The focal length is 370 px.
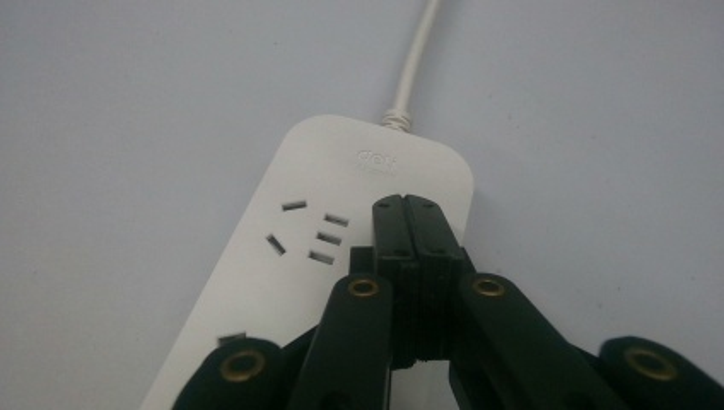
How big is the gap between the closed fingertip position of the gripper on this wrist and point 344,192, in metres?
0.021

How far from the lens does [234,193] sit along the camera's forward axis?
15.7 cm

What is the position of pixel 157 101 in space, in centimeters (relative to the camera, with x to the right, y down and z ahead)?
(-9.9, -5.0, 18.0)

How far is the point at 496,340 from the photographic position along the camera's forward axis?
0.184 ft

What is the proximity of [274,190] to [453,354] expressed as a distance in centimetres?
7.8

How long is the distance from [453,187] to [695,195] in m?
0.122

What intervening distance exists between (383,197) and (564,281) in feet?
0.265

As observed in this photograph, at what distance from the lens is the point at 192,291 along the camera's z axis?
138 millimetres

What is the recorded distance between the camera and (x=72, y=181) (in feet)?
0.519

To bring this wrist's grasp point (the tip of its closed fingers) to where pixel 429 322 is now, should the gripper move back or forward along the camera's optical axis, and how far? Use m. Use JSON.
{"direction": "back", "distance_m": 0.037}

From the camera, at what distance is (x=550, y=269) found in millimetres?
145

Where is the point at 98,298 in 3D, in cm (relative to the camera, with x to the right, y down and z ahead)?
(-9.7, 3.4, 13.6)

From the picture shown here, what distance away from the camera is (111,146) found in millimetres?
167

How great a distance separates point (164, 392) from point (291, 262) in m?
0.046

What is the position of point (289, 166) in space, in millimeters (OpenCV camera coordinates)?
(-25, -13, 129)

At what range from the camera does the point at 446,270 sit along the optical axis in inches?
2.90

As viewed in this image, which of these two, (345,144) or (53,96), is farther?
(53,96)

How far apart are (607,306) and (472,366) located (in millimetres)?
104

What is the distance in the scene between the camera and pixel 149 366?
0.126 meters

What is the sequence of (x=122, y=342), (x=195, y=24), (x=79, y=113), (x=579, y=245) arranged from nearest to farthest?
(x=122, y=342) → (x=579, y=245) → (x=79, y=113) → (x=195, y=24)

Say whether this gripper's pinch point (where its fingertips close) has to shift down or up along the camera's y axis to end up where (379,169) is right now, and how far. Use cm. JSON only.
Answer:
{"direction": "up", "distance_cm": 1.8}

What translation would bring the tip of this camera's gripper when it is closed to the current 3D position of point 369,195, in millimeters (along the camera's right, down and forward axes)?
(-6, -10, 11)

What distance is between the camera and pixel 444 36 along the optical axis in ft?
0.676

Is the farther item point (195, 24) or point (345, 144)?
point (195, 24)

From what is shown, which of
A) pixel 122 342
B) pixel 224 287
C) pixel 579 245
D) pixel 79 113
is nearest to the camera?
pixel 224 287

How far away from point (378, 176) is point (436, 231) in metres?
0.048

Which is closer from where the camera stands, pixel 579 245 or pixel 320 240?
pixel 320 240
